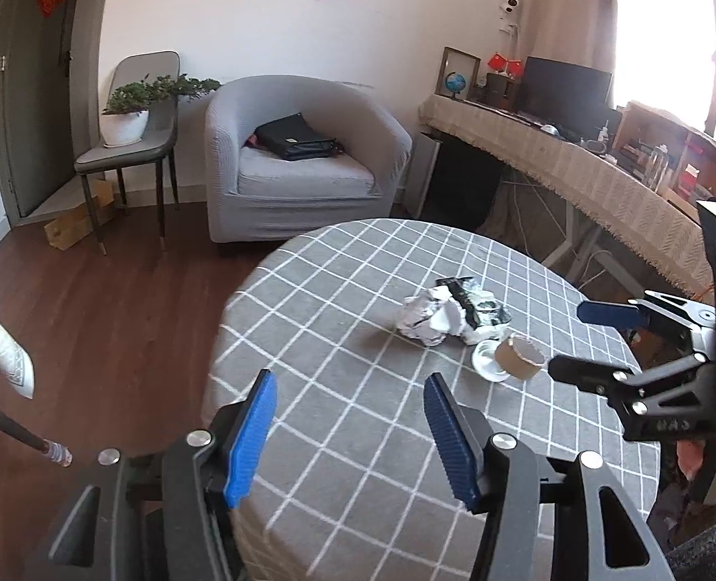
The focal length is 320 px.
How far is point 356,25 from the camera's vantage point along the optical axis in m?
1.152

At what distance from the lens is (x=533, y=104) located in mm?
1296

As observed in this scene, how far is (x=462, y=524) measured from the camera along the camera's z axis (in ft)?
0.493

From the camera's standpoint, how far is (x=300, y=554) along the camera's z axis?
0.409 feet

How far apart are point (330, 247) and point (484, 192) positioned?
1.544 metres

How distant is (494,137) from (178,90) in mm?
1317

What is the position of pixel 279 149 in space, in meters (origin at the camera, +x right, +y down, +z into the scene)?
(-0.291, -0.535, 1.099)

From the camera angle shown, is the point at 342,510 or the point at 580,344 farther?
the point at 580,344

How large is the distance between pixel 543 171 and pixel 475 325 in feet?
3.150

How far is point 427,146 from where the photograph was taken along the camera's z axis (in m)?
1.492

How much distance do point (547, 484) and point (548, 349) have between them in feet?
0.913

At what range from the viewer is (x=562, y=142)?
816mm

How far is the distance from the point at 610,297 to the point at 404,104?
4.487 feet

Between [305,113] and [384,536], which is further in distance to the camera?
[305,113]

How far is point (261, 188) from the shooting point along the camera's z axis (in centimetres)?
96.2

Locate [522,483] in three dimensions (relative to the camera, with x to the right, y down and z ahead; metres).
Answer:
(0.038, 0.044, 0.056)

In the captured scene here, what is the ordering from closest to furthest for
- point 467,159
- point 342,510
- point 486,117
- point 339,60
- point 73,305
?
point 342,510 < point 73,305 < point 486,117 < point 339,60 < point 467,159

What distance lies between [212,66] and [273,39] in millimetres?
306

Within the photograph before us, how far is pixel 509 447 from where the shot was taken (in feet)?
0.228

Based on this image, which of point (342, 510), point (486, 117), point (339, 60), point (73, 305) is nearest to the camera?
point (342, 510)

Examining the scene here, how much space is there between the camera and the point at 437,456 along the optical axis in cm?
18.8

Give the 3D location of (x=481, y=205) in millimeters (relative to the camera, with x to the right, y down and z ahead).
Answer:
(699, -483, 1672)

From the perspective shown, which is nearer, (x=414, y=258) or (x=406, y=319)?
(x=406, y=319)
